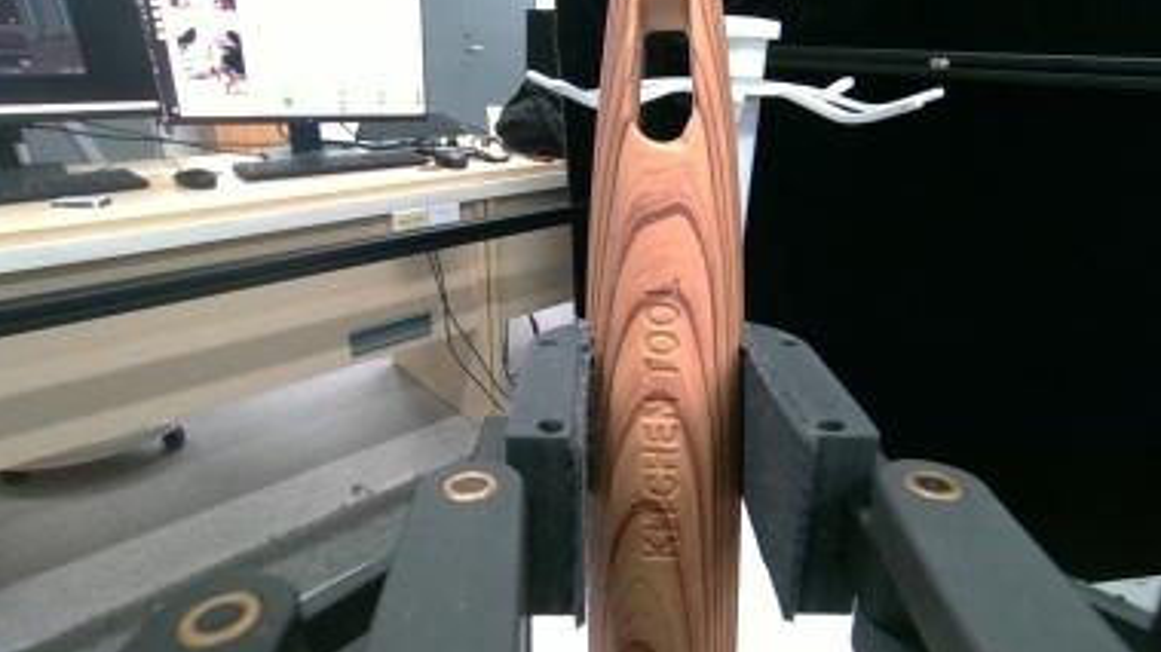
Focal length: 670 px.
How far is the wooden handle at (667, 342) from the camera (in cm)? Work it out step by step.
Real size: about 2.1 cm
Endpoints: (595, 342), (739, 342)
Apparent size = 739 - 595 = 144 px
Distance = focal length * real size / apparent size = 670 * 2.1 / 144 = 9.8 cm
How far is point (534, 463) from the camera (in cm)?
7.4
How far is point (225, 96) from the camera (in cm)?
152.6
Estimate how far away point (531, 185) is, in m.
1.672
